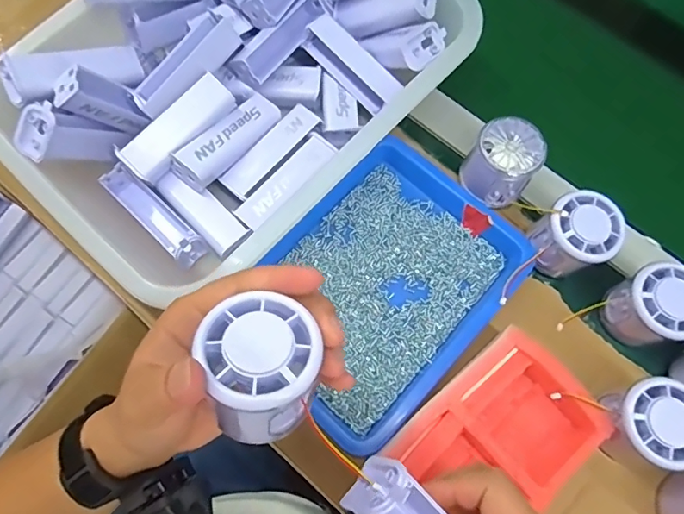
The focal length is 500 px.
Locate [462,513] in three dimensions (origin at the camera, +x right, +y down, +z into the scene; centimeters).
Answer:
(6.7, 14.4, 28.0)

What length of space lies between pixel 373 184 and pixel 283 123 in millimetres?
96

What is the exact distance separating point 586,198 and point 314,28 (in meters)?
0.263

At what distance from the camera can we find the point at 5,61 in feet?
1.247

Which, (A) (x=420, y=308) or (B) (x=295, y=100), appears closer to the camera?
(A) (x=420, y=308)

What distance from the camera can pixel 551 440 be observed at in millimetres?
369

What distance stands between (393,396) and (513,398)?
0.297 ft

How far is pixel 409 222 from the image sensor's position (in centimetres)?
43.3

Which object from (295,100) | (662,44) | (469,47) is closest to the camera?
(469,47)

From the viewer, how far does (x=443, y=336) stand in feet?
1.313

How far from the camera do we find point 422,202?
17.36 inches

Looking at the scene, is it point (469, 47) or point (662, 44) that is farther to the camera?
point (662, 44)

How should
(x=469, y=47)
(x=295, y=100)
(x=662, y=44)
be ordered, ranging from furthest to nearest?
(x=662, y=44) → (x=295, y=100) → (x=469, y=47)

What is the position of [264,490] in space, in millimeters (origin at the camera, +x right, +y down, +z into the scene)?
(-84, 252, 540)

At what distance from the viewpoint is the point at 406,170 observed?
1.467 feet

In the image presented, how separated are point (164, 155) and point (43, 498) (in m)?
0.263

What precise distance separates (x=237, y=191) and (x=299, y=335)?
0.695ft

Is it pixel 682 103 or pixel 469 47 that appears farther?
pixel 682 103

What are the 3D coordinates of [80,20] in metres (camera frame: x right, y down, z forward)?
(-0.212, -0.192, 0.405)

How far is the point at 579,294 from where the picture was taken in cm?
42.1

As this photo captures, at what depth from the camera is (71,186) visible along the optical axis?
413 mm

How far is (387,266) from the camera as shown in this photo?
1.383ft

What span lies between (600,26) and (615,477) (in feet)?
2.376
